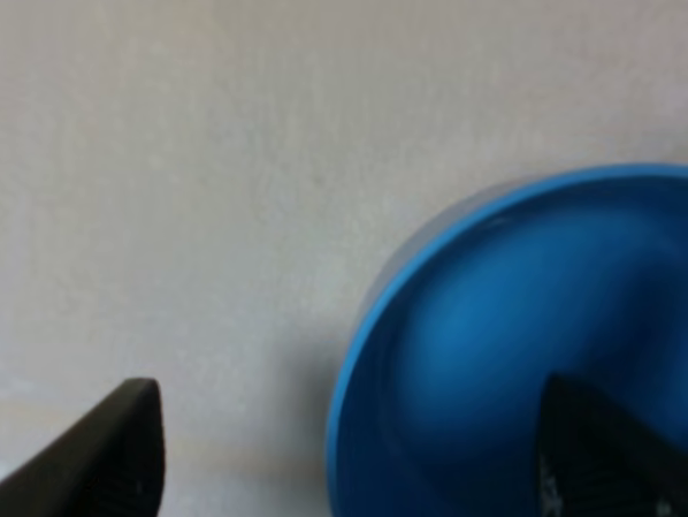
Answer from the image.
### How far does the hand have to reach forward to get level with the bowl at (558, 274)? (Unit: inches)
about 2.9in

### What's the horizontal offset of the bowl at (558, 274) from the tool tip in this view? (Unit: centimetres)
right 6.1cm

